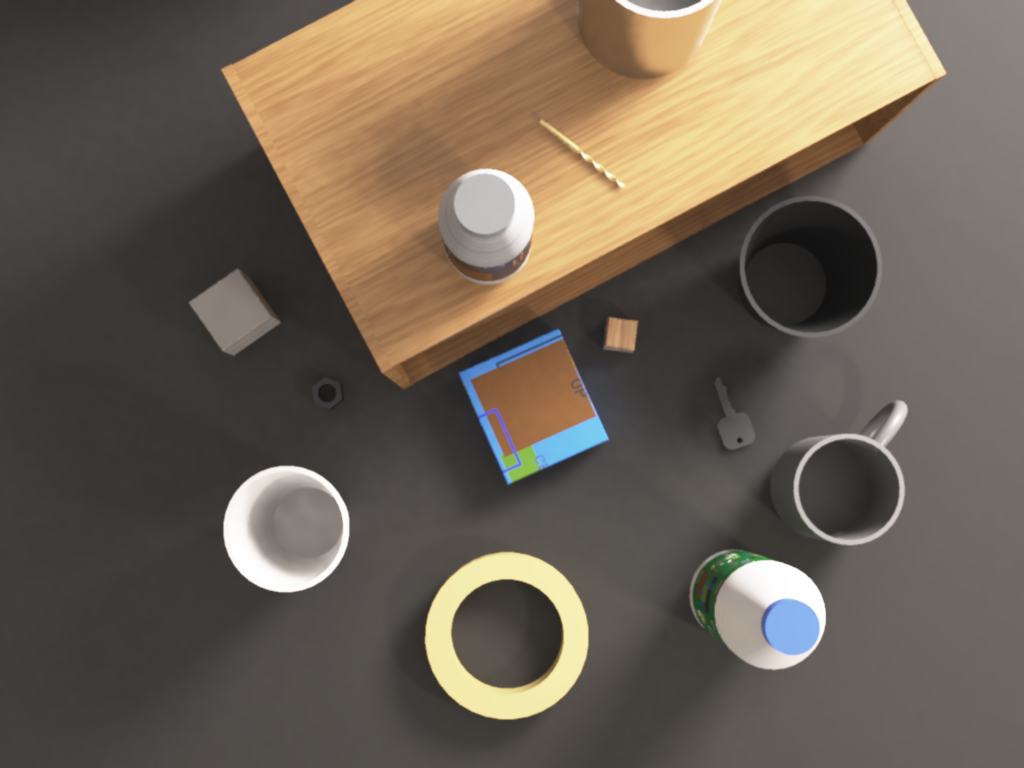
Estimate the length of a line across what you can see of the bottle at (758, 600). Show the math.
Real span ≈ 5.9 cm
Opposite edges: (737, 655), (775, 561)
Span in pixels = √((775 − 737)² + (655 − 561)²) = 101 px
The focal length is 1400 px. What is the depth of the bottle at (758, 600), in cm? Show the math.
Depth = focal length × real span / span in pixels = 1400 × 5.9 / 101 = 81.8 cm
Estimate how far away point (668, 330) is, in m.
0.96
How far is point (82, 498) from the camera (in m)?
0.95
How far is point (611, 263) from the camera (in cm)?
95.8
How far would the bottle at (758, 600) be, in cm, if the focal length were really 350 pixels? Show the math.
Depth = focal length × real span / span in pixels = 350 × 5.9 / 101 = 20.4 cm
